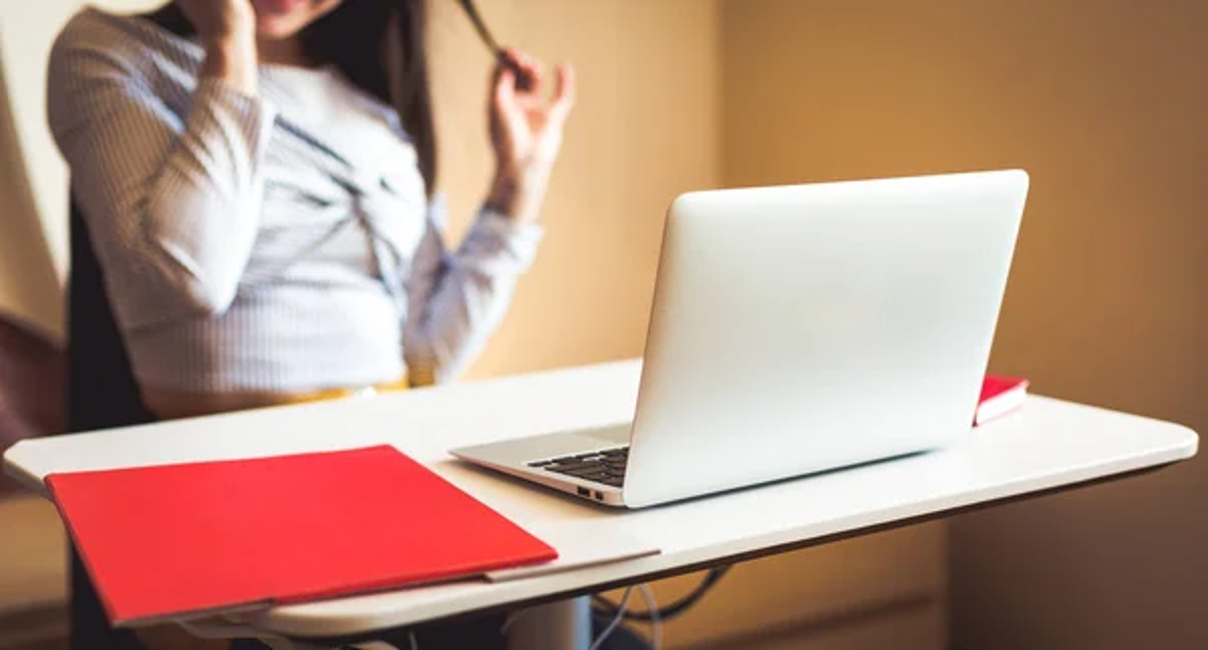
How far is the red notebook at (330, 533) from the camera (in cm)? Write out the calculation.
Endpoints: (92, 585), (549, 546)
Physical span: about 33.1 cm
Apparent span = sqrt((549 - 92)^2 + (585 - 546)^2) = 459 px
Focal length: about 1360 px
Distance from the camera = focal length * physical span / apparent span = 1360 * 33.1 / 459 = 98.1 cm
